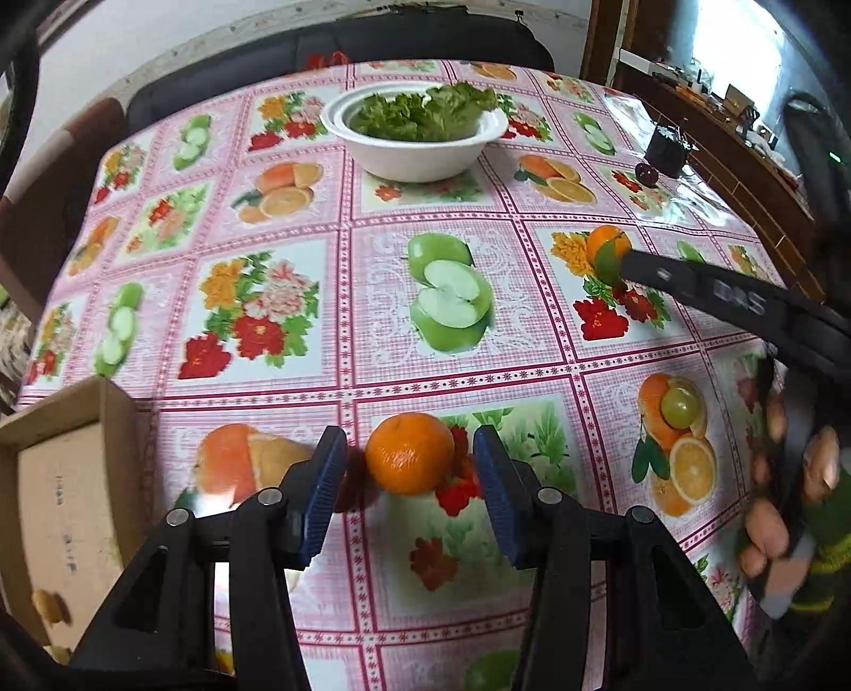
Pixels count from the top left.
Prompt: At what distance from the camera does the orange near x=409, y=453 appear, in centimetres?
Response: roughly 11.7 cm

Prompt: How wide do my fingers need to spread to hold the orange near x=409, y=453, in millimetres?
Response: roughly 36 mm

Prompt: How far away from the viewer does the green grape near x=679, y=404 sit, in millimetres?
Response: roughly 135 mm

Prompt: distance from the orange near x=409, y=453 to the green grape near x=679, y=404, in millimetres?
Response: roughly 151 mm

